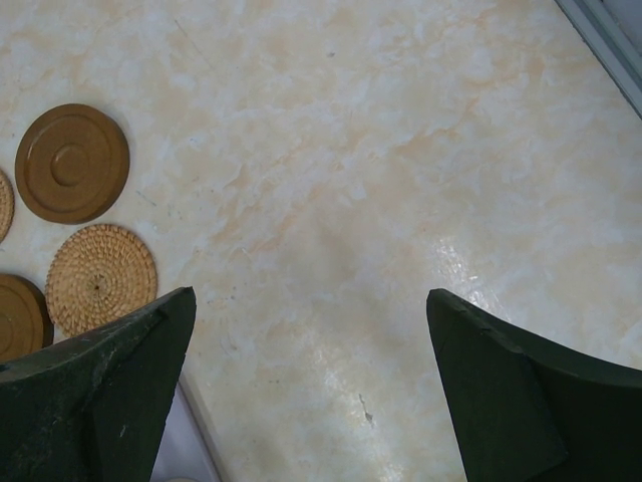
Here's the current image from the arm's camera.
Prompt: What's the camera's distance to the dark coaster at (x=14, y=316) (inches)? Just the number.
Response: 13.6

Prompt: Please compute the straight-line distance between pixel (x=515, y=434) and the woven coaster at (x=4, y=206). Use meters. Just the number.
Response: 0.441

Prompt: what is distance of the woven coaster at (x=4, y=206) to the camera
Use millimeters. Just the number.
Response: 360

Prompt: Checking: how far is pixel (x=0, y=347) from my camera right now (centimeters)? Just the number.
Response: 34.6

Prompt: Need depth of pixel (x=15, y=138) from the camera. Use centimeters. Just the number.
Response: 37.2

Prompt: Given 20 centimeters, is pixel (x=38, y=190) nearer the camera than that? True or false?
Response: false

